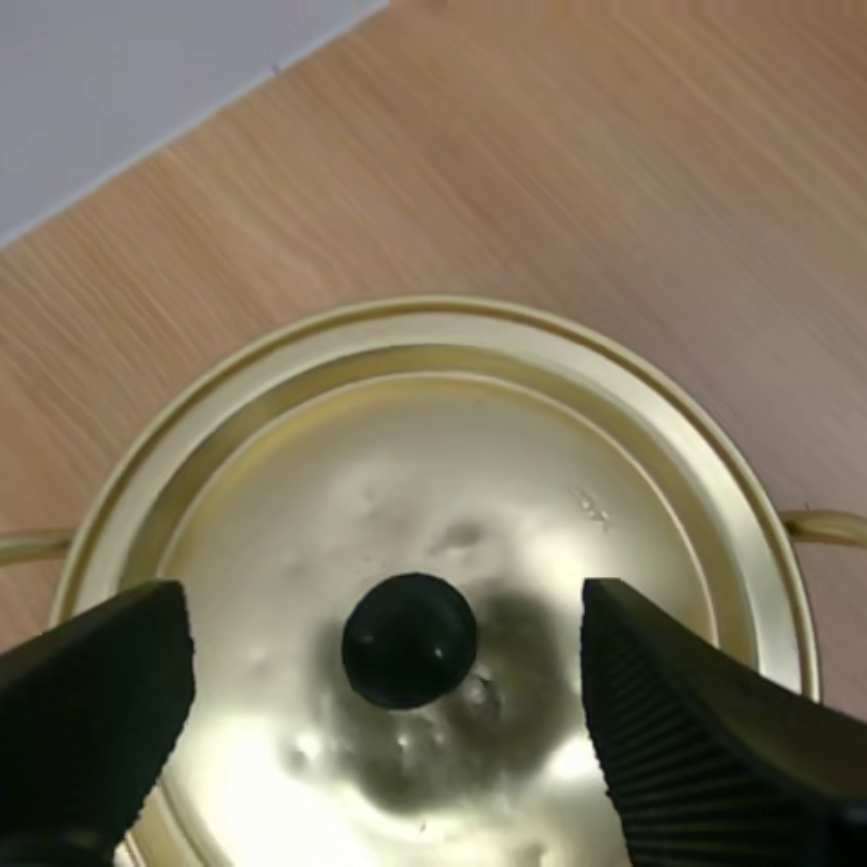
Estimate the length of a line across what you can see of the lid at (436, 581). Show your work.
Physical size ≈ 15.0 cm
Endpoints: (66, 581), (799, 581)
Size in the image = 799 − 66 = 733 px
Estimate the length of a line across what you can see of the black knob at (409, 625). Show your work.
Physical size ≈ 2.5 cm
Endpoints: (409, 574), (409, 708)
Size in the image = 708 − 574 = 134 px
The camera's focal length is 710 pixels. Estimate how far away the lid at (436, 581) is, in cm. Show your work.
Distance from the camera = focal length × physical size ÷ size in the image = 710 × 15.0 ÷ 733 = 14.5 cm
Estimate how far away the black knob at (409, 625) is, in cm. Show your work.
Distance from the camera = focal length × physical size ÷ size in the image = 710 × 2.5 ÷ 134 = 13.2 cm
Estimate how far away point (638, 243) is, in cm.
24.3
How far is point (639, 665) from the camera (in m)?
0.089
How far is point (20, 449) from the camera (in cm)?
22.5
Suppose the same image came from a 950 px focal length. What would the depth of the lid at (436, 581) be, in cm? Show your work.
Distance from the camera = focal length × physical size ÷ size in the image = 950 × 15.0 ÷ 733 = 19.4 cm
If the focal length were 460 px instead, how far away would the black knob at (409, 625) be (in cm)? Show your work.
Distance from the camera = focal length × physical size ÷ size in the image = 460 × 2.5 ÷ 134 = 8.6 cm
